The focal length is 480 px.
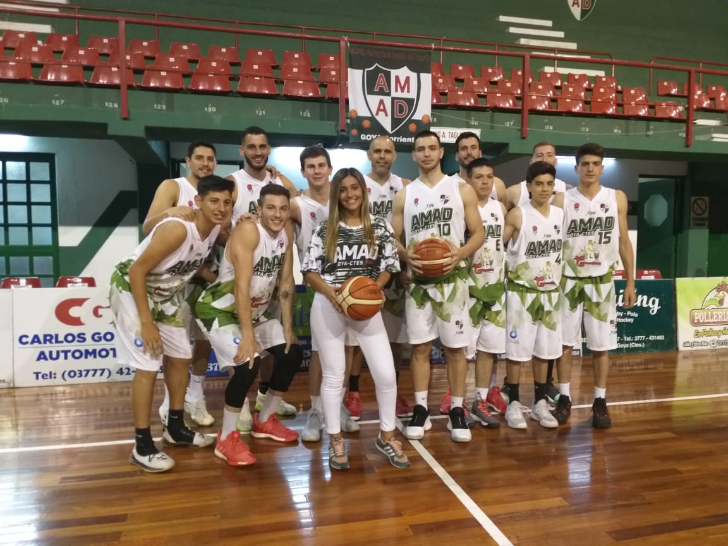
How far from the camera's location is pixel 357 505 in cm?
228

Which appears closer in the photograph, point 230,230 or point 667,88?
point 230,230

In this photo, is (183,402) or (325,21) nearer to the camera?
(183,402)

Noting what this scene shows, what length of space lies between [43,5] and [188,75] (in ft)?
6.79

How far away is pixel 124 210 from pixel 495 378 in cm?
599

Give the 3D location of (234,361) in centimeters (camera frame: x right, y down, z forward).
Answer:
(-72, 49, 265)

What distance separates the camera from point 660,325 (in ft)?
18.4

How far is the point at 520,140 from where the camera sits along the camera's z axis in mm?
6441

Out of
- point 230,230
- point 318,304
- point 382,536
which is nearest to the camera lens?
point 382,536

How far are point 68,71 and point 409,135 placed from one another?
4.32m

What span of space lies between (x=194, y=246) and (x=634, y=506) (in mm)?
2581

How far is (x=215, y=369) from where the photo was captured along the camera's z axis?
15.3 feet

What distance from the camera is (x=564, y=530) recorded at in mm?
2090

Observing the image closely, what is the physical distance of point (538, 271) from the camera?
10.5 ft

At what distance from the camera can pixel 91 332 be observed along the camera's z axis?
4.38m

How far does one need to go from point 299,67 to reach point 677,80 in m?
8.37

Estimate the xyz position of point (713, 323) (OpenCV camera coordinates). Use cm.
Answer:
(426, 62, 579)

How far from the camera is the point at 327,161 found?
304 centimetres

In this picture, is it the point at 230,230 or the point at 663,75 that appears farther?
the point at 663,75

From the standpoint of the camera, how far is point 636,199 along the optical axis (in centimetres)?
905

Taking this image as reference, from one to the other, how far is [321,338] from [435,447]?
1.08m

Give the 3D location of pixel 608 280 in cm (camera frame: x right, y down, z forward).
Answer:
(168, 5, 326)

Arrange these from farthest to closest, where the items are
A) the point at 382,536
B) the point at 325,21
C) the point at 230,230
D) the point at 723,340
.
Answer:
the point at 325,21, the point at 723,340, the point at 230,230, the point at 382,536
